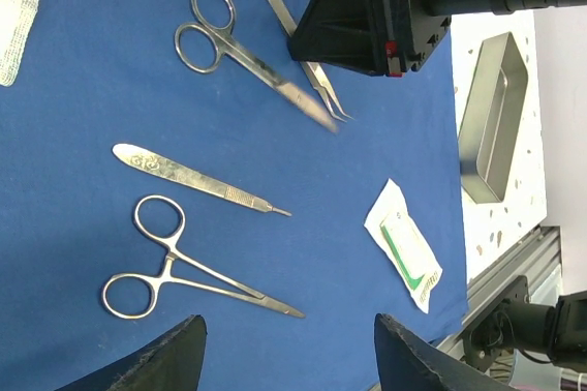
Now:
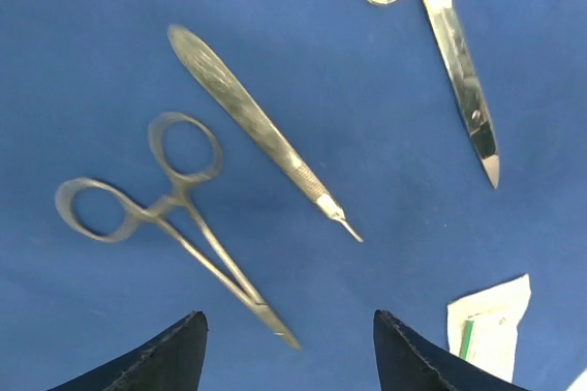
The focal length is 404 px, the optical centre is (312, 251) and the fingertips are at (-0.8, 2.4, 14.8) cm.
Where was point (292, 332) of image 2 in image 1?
[292, 306]
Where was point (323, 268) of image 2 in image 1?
[282, 248]
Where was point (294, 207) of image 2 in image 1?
[242, 218]
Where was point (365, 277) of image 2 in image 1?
[308, 238]
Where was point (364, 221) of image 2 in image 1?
[284, 201]
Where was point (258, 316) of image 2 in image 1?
[266, 307]
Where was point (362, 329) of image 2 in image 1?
[330, 275]
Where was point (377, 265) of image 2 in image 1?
[309, 225]
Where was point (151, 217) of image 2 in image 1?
[164, 279]
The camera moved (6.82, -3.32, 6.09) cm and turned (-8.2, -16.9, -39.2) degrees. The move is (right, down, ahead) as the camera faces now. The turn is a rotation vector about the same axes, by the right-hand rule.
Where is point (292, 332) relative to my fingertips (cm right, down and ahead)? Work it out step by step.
Same point in image 1: (292, 306)
Lens distortion: small
Without the rotation = (292, 306) rotated by (8.2, 16.9, 39.2) degrees = (392, 267)
Parallax in x = 392 - 292 = 100 px
Pixels from centre = 392 - 312 = 80 px
Depth = (focal length * move right - pixels from centre * move ahead) / parallax = (404 * 6.82 - 80 * 6.09) / 100 = (2755.28 - 487.2) / 100 = 2268.08 / 100 = 22.7 cm
Right of the camera = (x - centre x) * depth / focal length = (292 - 312) * 22.7 / 404 = -1.1 cm
Down from the camera = (y - centre y) * depth / focal length = (332 - 251) * 22.7 / 404 = 4.6 cm
Offset = (right, down, depth) - fingertips = (-1.1, 4.6, 22.7) - (-0.8, 2.4, 14.8) = (-0.3, 2.2, 7.9) cm
Would the fingertips close on that exact spot? no
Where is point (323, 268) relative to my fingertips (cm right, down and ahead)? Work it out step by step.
Same point in image 1: (282, 248)
Lens distortion: small
Without the rotation = (282, 248) rotated by (8.2, 16.9, 39.2) degrees = (423, 215)
Parallax in x = 423 - 323 = 100 px
Pixels from centre = 423 - 312 = 111 px
Depth = (focal length * move right - pixels from centre * move ahead) / parallax = (404 * 6.82 - 111 * 6.09) / 100 = (2755.28 - 675.99) / 100 = 2079.29 / 100 = 20.8 cm
Right of the camera = (x - centre x) * depth / focal length = (323 - 312) * 20.8 / 404 = 0.6 cm
Down from the camera = (y - centre y) * depth / focal length = (268 - 251) * 20.8 / 404 = 0.9 cm
Offset = (right, down, depth) - fingertips = (0.6, 0.9, 20.8) - (-0.8, 2.4, 14.8) = (1.4, -1.5, 6.0) cm
Would the fingertips close on that exact spot? no
